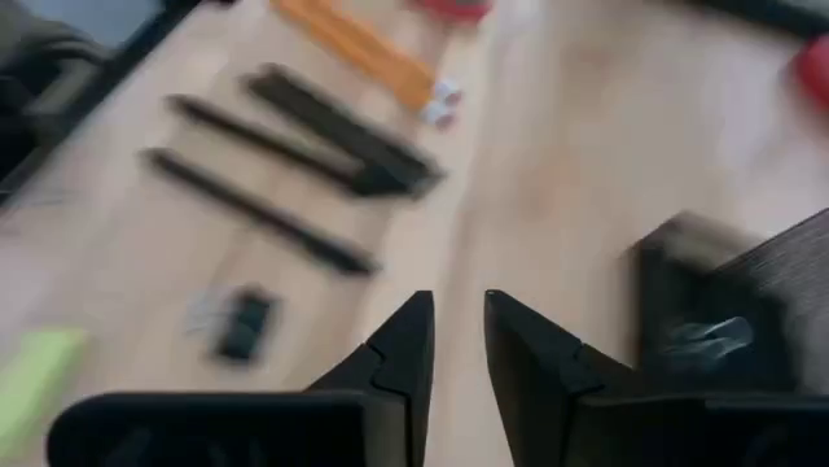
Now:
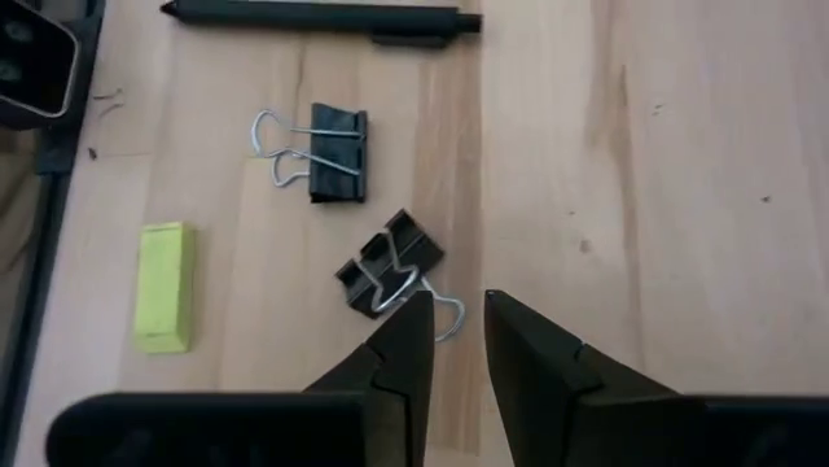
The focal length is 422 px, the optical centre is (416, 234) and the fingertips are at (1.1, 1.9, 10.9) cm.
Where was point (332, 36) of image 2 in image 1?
[275, 232]
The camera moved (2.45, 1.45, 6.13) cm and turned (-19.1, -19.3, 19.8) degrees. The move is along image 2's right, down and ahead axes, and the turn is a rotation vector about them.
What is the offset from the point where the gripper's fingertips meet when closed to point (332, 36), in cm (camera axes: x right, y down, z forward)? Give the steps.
Match in image 1: (275, 232)
Lens distortion: small
With the camera's turn undone = (275, 232) rotated by (19.1, 19.3, -19.8) degrees = (401, 116)
Parallax in y = 116 - 36 = 80 px
Pixels from centre = 116 - 234 = -118 px
Depth = (focal length * move down - pixels from centre * move ahead) / parallax = (422 * 1.45 - (-118) * 6.13) / 80 = (611.9 - (-723.34)) / 80 = 1335.24 / 80 = 16.7 cm
Right of the camera = (x - centre x) * depth / focal length = (332 - 416) * 16.7 / 422 = -3.3 cm
Down from the camera = (y - centre y) * depth / focal length = (36 - 234) * 16.7 / 422 = -7.8 cm
From the fingertips = (right, down, depth) - fingertips = (-3.3, -7.8, 16.7) - (1.1, 1.9, 10.9) = (-4.4, -9.7, 5.8) cm
Would closing now pinch that exact spot? no
